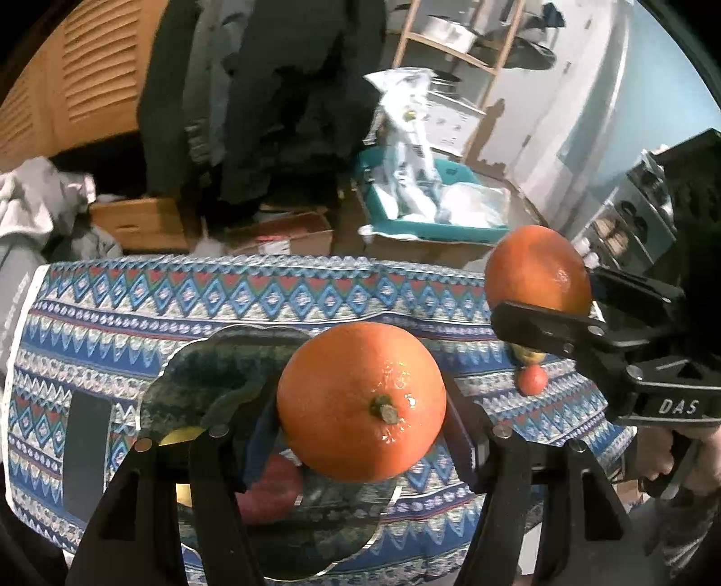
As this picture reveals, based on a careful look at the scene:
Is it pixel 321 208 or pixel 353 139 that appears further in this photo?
pixel 321 208

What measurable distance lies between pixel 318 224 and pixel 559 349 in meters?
0.692

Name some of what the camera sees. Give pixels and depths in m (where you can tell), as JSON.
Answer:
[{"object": "yellow fruit", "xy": [182, 435]}, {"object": "dark glass plate", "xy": [211, 374]}, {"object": "red fruit", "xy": [271, 489], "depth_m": 0.170}, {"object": "patterned tablecloth", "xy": [135, 297], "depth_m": 0.262}]

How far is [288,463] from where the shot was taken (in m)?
0.198

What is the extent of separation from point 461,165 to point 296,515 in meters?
0.862

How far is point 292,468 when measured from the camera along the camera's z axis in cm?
19.5

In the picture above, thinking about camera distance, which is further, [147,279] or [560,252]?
[147,279]

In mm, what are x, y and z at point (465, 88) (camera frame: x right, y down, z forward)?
(348, -702, 646)

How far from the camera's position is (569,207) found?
118.4 cm

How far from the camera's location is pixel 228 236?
2.194ft

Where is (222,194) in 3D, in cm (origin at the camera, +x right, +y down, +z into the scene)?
(-25.8, -20.7, 45.2)

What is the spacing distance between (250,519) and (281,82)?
0.529 meters

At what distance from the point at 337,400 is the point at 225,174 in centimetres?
48.5

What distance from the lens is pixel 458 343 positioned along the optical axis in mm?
355

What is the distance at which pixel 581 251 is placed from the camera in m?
1.009

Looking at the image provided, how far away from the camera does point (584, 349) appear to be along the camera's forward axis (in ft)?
0.250

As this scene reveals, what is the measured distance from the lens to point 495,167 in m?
1.619

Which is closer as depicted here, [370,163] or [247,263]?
[247,263]
